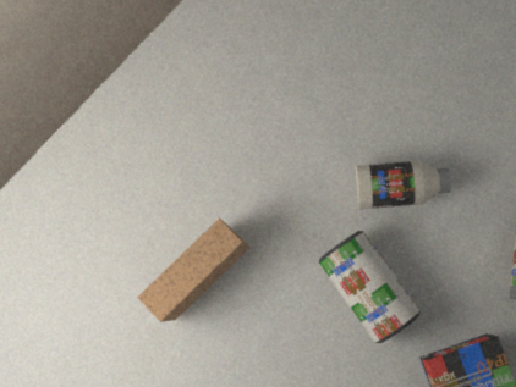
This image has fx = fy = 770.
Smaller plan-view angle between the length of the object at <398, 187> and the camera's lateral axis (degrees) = 4
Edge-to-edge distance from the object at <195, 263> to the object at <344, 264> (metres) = 0.087
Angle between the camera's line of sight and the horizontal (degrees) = 81
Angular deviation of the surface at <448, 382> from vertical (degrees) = 90
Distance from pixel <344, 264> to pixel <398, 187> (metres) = 0.112
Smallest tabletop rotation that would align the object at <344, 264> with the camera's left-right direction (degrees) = 55
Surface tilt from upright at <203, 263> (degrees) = 90
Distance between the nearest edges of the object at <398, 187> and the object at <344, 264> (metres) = 0.027
